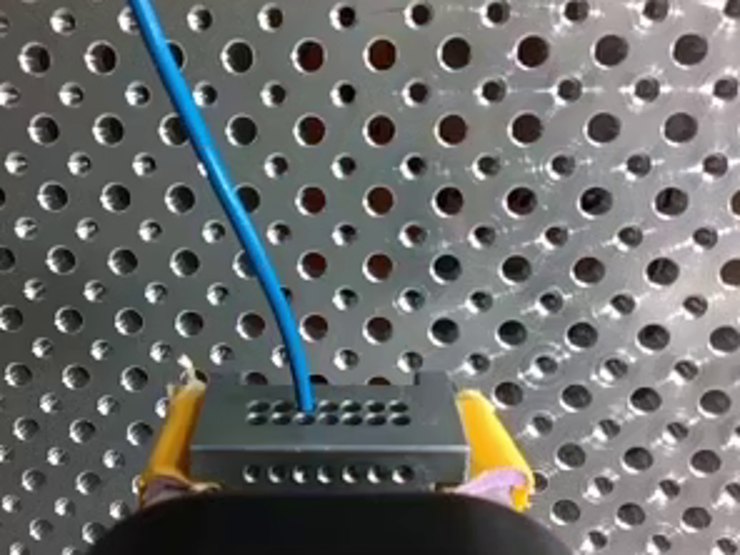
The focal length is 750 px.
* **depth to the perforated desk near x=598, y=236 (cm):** 22.2
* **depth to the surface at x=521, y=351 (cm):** 23.3
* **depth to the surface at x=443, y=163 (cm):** 21.8
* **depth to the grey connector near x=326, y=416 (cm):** 11.4
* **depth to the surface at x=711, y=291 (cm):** 22.5
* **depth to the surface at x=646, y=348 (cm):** 23.1
